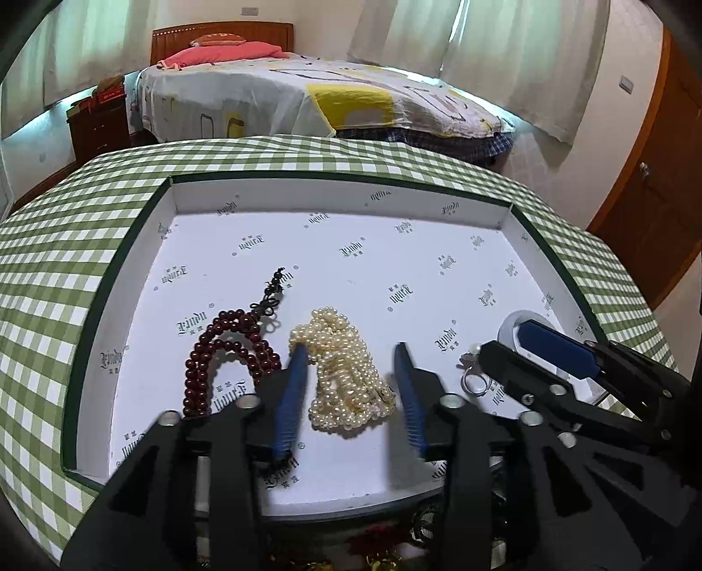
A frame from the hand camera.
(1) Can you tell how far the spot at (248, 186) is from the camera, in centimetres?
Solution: About 19 cm.
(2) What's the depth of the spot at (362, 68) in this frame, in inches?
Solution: About 45 in.
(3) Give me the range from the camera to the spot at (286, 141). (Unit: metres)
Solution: About 0.34 m.
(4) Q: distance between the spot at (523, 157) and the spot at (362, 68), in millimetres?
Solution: About 1053 mm.
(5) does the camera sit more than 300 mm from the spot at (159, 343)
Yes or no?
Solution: No.
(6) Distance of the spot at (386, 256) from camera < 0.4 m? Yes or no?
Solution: Yes.
